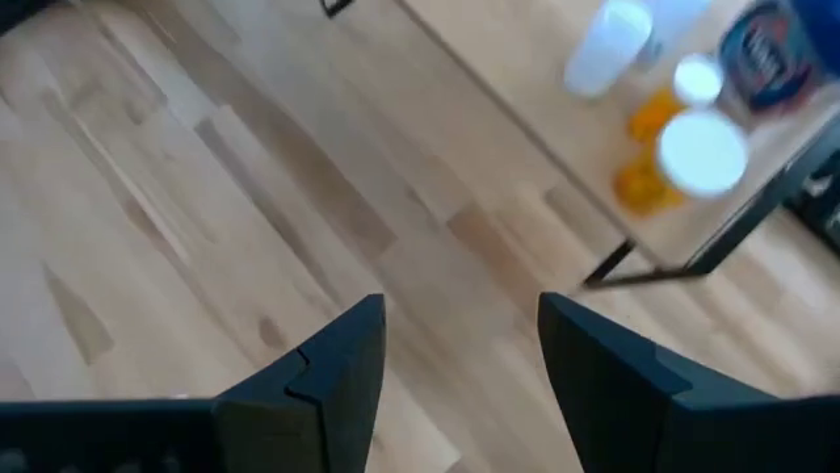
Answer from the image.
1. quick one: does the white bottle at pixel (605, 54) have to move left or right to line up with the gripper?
left
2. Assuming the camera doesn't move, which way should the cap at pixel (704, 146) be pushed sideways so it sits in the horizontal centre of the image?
left
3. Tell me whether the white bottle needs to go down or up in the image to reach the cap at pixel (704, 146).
down
